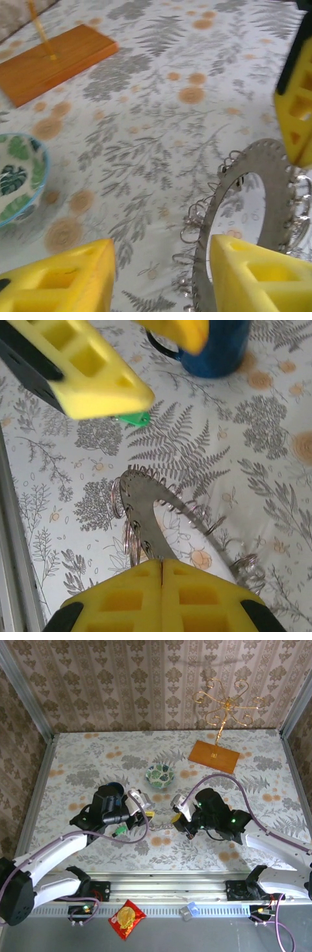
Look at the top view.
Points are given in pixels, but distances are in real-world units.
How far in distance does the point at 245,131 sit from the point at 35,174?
10.60 inches

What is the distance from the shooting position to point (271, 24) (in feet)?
1.576

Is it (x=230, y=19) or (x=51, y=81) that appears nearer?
(x=51, y=81)

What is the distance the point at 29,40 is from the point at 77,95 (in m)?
0.246

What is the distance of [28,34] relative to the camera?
55.9 cm

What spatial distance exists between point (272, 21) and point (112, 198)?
46.1 cm

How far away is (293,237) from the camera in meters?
0.126

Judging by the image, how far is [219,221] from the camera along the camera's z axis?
10.32 inches

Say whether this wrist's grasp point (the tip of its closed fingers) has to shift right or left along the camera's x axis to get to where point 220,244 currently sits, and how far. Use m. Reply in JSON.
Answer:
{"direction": "right", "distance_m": 0.018}

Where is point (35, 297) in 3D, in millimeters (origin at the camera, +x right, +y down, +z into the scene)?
(-28, 33, 59)

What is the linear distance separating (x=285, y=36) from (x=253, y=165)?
39.9 centimetres

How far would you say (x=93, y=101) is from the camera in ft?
1.306

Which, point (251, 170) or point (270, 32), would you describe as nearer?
point (251, 170)

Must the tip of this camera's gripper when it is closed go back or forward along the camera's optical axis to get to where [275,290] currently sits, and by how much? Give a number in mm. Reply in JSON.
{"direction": "back", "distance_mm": 36}

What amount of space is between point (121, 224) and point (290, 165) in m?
0.190

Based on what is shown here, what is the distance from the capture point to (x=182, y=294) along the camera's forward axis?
0.226 meters

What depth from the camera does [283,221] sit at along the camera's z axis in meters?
0.130

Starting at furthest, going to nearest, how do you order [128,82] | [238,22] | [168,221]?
[238,22], [128,82], [168,221]

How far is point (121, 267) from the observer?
0.246m

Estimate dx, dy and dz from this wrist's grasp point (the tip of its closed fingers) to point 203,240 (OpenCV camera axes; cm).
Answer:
(3.8, 3.6, 11.8)

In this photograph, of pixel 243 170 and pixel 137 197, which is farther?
pixel 137 197

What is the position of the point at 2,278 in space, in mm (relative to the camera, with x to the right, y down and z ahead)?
(-40, 32, 66)

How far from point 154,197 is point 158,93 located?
179 millimetres

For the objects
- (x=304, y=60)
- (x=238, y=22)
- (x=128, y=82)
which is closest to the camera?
(x=304, y=60)

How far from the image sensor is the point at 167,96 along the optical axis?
0.387 m

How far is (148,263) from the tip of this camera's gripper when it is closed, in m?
0.167

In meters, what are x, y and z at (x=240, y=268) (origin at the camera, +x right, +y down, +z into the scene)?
(0.023, 0.030, 0.067)
